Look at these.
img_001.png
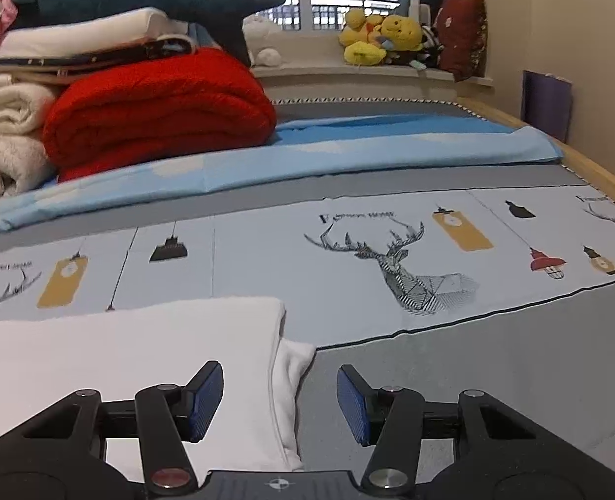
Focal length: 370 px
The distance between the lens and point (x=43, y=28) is 68.6 centimeters.
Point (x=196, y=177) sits 70.0 centimeters from the camera.
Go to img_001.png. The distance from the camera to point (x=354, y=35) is 133.8 centimeters.
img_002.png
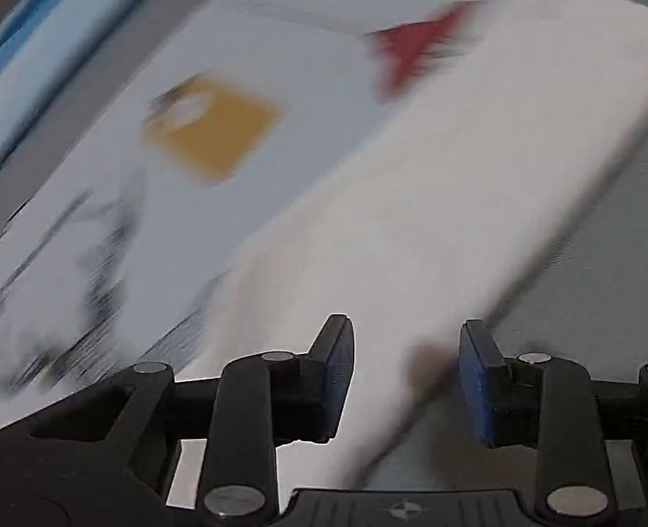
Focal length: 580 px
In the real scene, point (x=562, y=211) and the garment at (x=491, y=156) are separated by 4.5 centimeters, point to point.
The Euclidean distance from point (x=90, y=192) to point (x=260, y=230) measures 16.8 centimeters.
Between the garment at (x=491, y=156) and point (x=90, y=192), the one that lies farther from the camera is point (x=90, y=192).
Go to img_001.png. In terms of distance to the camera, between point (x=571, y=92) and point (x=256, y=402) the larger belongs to point (x=571, y=92).
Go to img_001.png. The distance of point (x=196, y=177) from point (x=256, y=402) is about 51.7 centimeters.
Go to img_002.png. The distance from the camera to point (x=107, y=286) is 32.9 centimeters.
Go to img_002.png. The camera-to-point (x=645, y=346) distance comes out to 17.8 centimeters.
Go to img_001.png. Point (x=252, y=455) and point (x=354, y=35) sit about 153.1 centimeters from each other.
